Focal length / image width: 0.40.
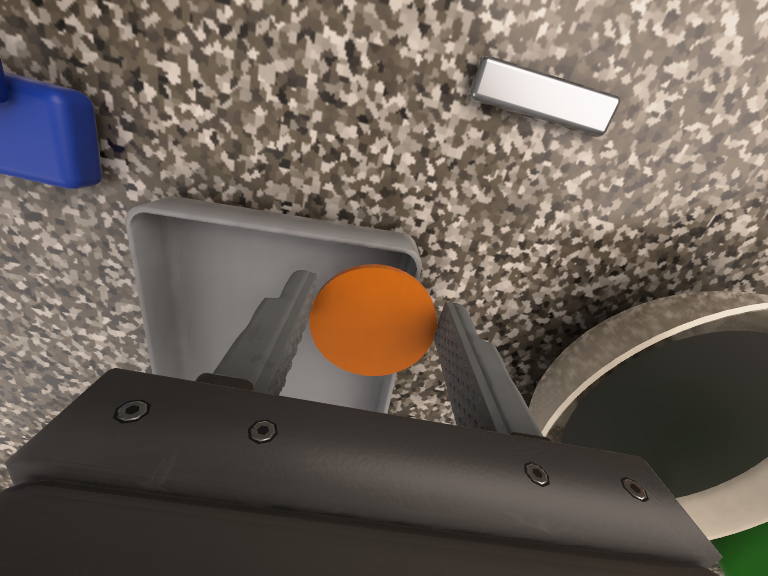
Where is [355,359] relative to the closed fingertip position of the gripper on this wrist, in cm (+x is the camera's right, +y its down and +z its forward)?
(-1.1, 2.7, 0.9)

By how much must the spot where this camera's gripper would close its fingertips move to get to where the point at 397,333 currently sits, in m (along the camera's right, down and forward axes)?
(0.009, 0.013, 0.003)

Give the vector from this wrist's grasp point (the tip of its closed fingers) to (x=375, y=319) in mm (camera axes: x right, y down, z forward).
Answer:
(-1, 6, -1)

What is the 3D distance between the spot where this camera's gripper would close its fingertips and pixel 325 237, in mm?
41

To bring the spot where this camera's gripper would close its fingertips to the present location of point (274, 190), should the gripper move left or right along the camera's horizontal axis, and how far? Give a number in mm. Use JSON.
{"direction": "left", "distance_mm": 55}

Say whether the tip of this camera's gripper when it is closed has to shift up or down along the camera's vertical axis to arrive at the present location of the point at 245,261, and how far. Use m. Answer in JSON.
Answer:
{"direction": "up", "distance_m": 0.023}

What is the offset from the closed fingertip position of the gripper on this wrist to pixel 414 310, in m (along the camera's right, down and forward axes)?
(0.017, 0.002, -0.003)

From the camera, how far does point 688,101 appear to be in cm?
15.7

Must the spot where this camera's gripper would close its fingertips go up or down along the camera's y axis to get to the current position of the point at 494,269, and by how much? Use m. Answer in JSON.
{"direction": "up", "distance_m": 0.019}

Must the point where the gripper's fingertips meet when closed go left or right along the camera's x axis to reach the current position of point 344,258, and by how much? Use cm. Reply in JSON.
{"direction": "left", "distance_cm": 2.0}

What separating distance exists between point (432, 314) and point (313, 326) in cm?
5.6

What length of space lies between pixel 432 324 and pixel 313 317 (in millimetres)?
56

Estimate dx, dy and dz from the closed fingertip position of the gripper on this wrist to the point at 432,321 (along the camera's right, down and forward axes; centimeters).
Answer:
(2.6, 0.7, 0.0)

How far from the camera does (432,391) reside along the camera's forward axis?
236 millimetres

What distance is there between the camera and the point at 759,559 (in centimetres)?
25.6

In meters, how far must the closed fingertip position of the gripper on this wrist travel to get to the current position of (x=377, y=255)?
0.04

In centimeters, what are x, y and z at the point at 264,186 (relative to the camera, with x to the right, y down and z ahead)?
(-6.3, -5.4, 17.2)

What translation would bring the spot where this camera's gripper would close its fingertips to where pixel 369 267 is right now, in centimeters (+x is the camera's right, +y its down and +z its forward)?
(-0.3, -1.7, -1.2)

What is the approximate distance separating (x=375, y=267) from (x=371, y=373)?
0.06m

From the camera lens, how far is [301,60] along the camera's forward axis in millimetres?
148
